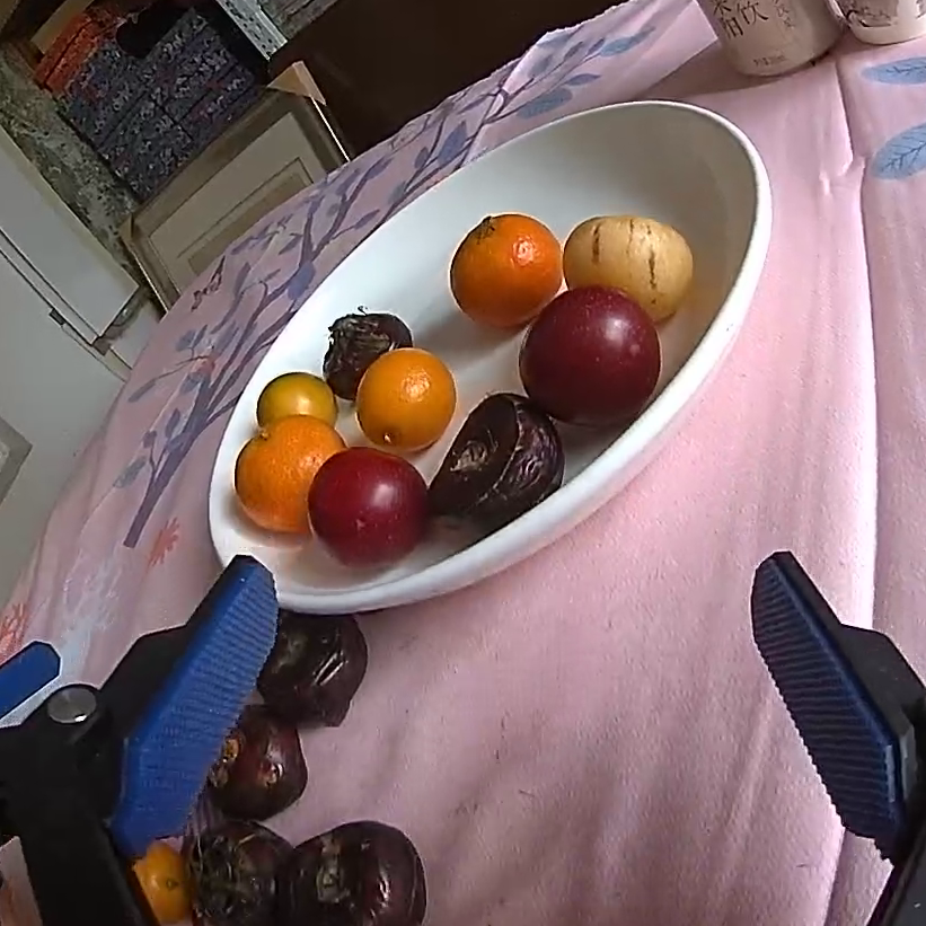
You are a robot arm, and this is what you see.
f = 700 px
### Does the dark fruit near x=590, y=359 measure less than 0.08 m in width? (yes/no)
Yes

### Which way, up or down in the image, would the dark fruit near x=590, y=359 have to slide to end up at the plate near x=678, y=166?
Up

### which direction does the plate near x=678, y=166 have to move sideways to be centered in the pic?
Left

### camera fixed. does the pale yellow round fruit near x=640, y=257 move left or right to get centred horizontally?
Left

